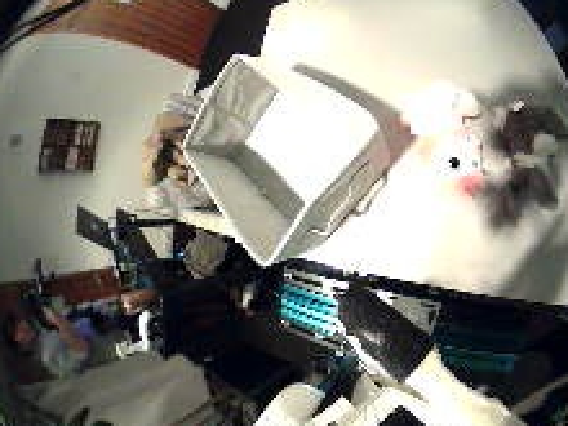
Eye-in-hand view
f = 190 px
- foreground pick, the white open container located at (x=282, y=156) vs the white plush located at (x=468, y=161): The white plush
- the spot at pixel (x=401, y=192) depth from viewpoint: 30cm
- straight-line distance the spot at pixel (x=161, y=383) to the white open container located at (x=282, y=156): 248cm
- excess range of the spot at pixel (x=184, y=238) relative to the spot at pixel (x=161, y=383): 95cm
- farther from viewpoint the spot at pixel (x=460, y=262) vs the spot at pixel (x=251, y=311): The spot at pixel (x=251, y=311)
- depth at the spot at pixel (x=300, y=71): 43cm
- the spot at pixel (x=373, y=269) depth: 32cm
